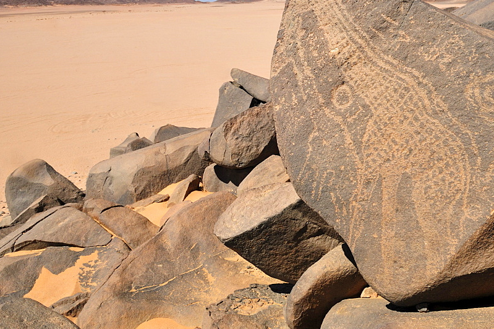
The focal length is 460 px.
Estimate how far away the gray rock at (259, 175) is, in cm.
313.7
